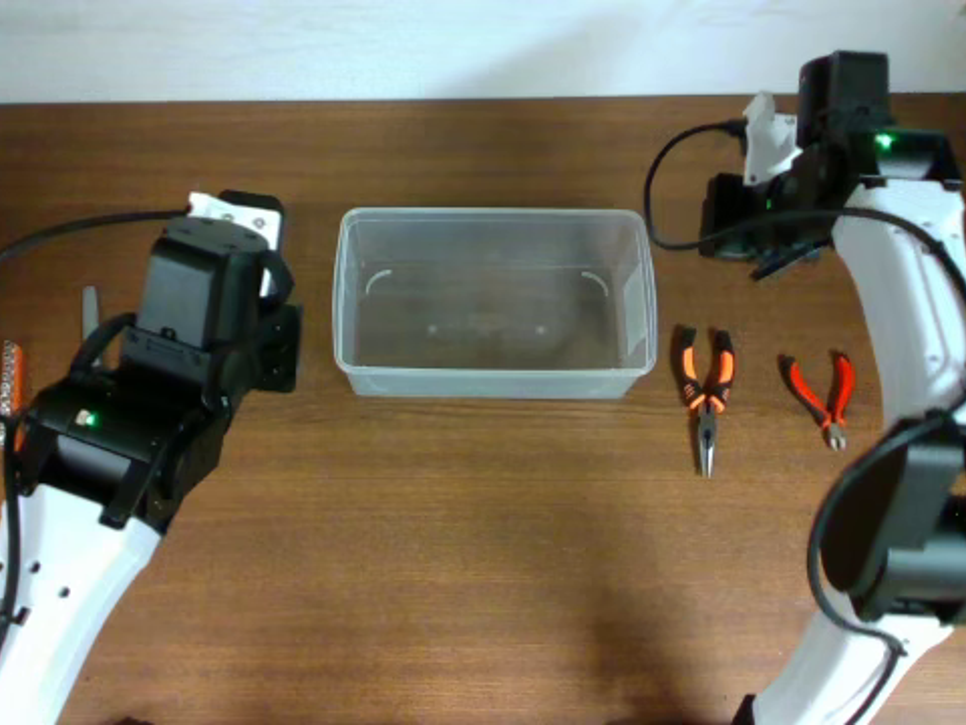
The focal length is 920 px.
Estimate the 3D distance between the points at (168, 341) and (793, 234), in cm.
49.1
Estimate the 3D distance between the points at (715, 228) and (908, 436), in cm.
32.5
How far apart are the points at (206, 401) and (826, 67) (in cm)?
51.3
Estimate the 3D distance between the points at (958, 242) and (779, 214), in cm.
18.1
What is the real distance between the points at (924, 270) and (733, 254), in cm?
23.8
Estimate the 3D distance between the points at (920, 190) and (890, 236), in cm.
4.6
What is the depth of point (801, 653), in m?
0.635
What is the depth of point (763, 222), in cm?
73.5
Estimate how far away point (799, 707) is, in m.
0.632
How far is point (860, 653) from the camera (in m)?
0.563
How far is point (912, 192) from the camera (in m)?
0.574
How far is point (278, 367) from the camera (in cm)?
62.3
